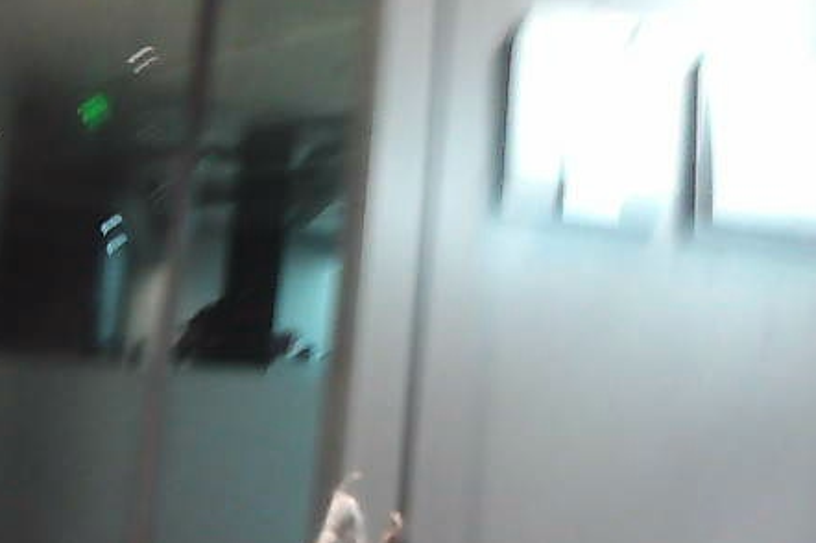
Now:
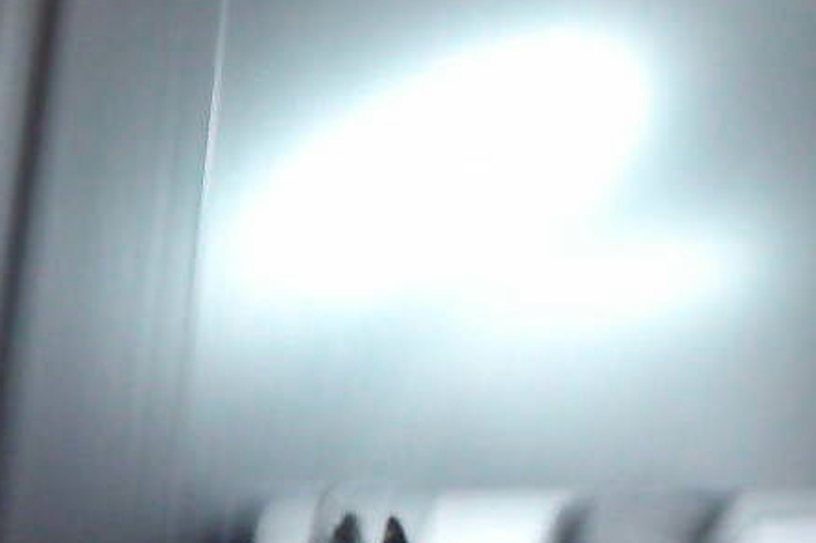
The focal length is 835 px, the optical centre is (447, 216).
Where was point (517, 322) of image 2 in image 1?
[612, 3]
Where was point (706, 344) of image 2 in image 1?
[710, 19]
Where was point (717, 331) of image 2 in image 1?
[717, 14]
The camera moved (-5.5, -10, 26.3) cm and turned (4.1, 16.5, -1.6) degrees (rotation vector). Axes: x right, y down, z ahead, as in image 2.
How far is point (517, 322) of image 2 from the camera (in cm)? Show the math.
Match in image 1: (612, 3)
Lens distortion: small
Corrected for the turn = (612, 3) rotated by (-4.1, -16.5, 1.6) degrees = (373, 70)
Parallax in y = 70 - 322 = -252 px
Pixels from centre = 70 - 216 = -146 px
Depth = (focal length * move down - pixels from centre * move ahead) / parallax = (835 * (-10) - (-146) * 26.3) / (-252) = (-8350 - (-3839.8)) / (-252) = -4510.2 / (-252) = 17.9 cm
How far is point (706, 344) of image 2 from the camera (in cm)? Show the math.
Match in image 1: (710, 19)
Lens distortion: small
Corrected for the turn = (710, 19) rotated by (-4.1, -16.5, 1.6) degrees = (464, 93)
Parallax in y = 93 - 344 = -251 px
Pixels from centre = 93 - 216 = -123 px
Depth = (focal length * move down - pixels from centre * move ahead) / parallax = (835 * (-10) - (-123) * 26.3) / (-251) = (-8350 - (-3234.9)) / (-251) = -5115.1 / (-251) = 20.4 cm
